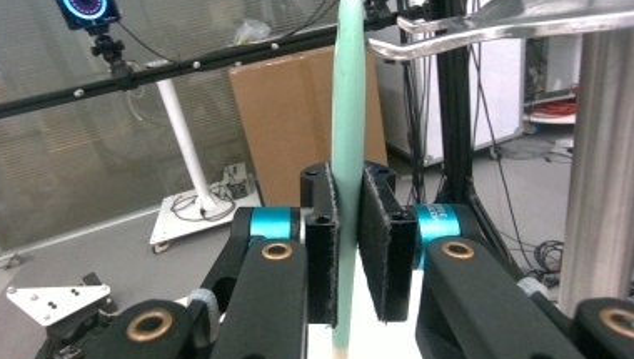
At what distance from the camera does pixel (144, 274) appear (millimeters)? 1872 mm.
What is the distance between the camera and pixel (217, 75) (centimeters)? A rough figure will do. 235 cm.
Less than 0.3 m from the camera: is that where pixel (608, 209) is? Yes.
